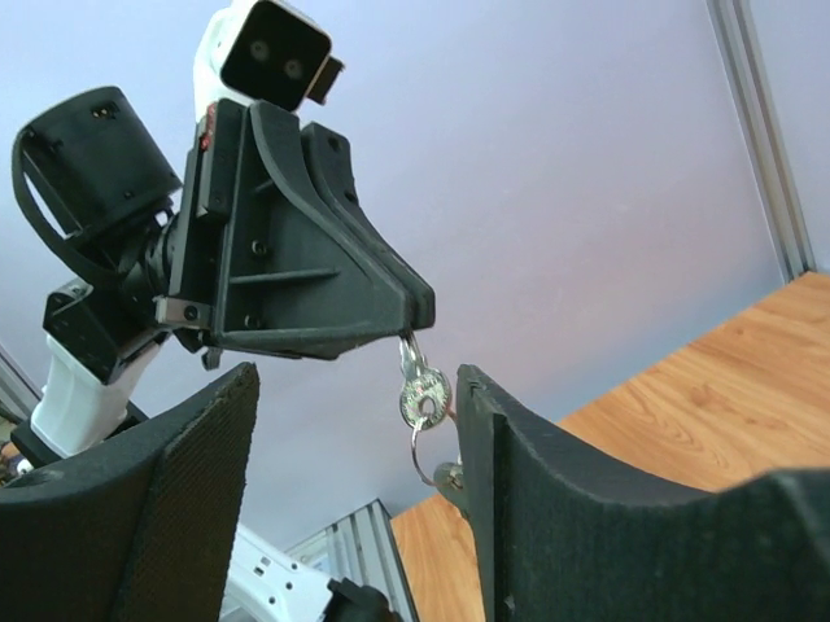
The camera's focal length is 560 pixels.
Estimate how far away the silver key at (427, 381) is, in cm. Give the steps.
Physical size ~ 1.2 cm
Opposite edges: (405, 381), (448, 381)
Size in the image = 448 - 405 = 43 px
Depth = focal length * physical size / size in the image = 560 * 1.2 / 43 = 15.6 cm
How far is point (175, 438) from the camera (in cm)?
9.2
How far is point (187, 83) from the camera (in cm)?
63.0
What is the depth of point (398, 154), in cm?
70.2
